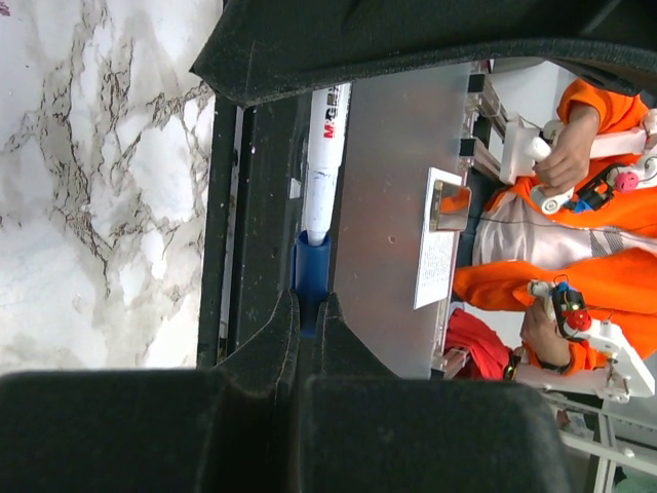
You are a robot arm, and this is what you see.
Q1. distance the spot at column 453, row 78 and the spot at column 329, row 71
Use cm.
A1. It comes to 60.1 centimeters.

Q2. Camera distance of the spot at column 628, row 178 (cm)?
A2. I'd estimate 82.7 centimeters.

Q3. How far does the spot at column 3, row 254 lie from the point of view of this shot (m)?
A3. Its depth is about 0.162 meters.

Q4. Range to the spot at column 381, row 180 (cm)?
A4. 44.9 centimeters or so.

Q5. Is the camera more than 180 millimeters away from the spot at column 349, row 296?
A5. Yep.

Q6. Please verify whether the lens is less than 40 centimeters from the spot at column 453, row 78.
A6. Nope.

